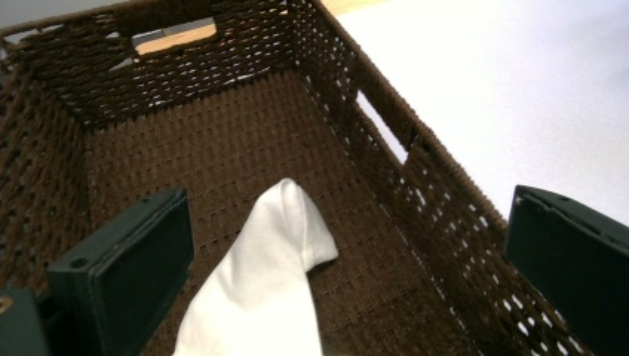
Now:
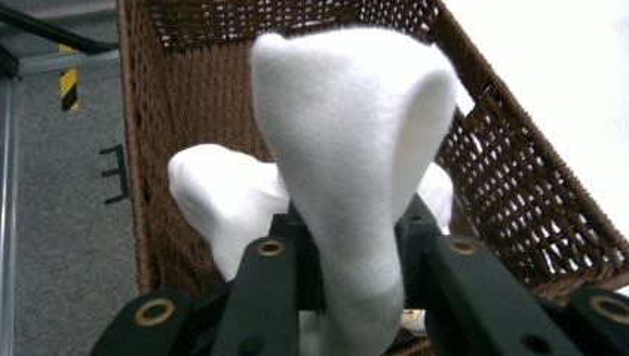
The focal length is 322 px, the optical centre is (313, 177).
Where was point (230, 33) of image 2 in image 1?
[156, 100]
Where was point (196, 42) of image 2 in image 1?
[120, 115]
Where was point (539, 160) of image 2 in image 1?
[482, 221]
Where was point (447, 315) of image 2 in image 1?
on the gripper
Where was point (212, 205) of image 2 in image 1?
out of view
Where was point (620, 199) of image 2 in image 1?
hidden
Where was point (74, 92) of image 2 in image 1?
hidden
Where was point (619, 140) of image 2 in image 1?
[593, 157]
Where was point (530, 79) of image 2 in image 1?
[487, 102]
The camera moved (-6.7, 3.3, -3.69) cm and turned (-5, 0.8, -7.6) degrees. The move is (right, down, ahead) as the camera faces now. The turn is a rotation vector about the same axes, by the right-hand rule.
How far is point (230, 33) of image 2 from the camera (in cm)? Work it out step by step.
Same point in image 1: (156, 100)
Lens distortion: small
With the camera's turn undone = (156, 100) rotated by (5, -0.8, 7.6) degrees = (160, 48)
Shift in x = 160 − 230 = -70 px
Pixels from centre = 160 − 313 = -153 px
Depth = (focal length × move right − pixels from centre × move ahead) / shift = (322 × (-6.7) − (-153) × (-3.69)) / (-70) = (-2157.4 − 564.57) / (-70) = -2721.97 / (-70) = 38.9 cm
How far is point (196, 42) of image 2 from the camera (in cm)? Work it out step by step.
Same point in image 1: (120, 115)
Lens distortion: small
With the camera's turn undone = (120, 115) rotated by (5, -0.8, 7.6) degrees = (121, 58)
Shift in x = 121 − 196 = -75 px
Pixels from centre = 121 − 313 = -192 px
Depth = (focal length × move right − pixels from centre × move ahead) / shift = (322 × (-6.7) − (-192) × (-3.69)) / (-75) = (-2157.4 − 708.48) / (-75) = -2865.88 / (-75) = 38.2 cm
